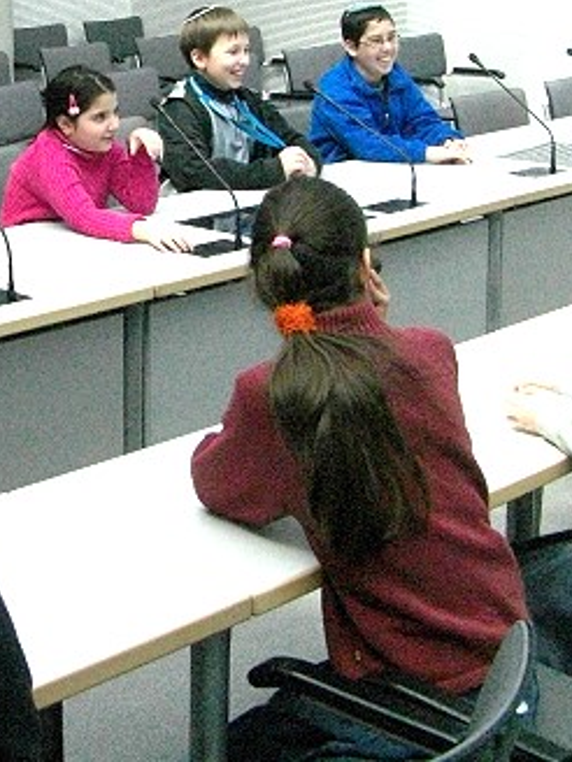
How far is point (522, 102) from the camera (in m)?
5.033
